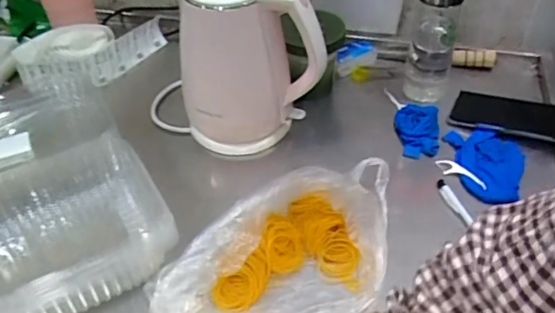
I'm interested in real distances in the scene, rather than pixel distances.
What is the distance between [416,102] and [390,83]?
0.06 m

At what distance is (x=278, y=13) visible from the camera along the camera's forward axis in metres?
0.62

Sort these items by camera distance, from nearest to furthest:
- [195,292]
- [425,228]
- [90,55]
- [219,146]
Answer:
[195,292] < [425,228] < [219,146] < [90,55]

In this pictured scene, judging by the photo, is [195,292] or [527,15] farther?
[527,15]

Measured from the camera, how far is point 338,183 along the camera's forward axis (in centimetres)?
59.9

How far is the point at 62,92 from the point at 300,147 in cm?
33.6

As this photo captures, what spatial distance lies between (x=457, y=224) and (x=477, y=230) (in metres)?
0.30

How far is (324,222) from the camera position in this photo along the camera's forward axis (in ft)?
2.00

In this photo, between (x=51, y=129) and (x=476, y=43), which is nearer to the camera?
(x=51, y=129)

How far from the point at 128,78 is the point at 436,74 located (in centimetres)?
48.4

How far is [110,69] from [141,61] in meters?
0.06

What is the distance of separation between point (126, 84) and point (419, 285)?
642 millimetres

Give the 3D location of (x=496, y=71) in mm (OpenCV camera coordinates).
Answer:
(343, -134, 824)

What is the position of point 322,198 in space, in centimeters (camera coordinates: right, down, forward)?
(5.1, 4.8, 61.3)

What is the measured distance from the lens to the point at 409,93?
79.7 cm

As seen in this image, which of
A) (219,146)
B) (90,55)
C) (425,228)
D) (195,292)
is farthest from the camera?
(90,55)

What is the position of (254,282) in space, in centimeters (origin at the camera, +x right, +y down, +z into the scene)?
(-2.4, 13.5, 57.9)

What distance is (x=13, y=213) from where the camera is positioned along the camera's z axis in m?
0.62

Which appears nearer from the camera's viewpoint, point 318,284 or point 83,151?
point 318,284

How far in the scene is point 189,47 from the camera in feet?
2.12

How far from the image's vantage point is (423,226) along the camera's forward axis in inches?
25.52

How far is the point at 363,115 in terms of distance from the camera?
76.2 centimetres

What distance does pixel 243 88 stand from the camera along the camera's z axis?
67.0 centimetres
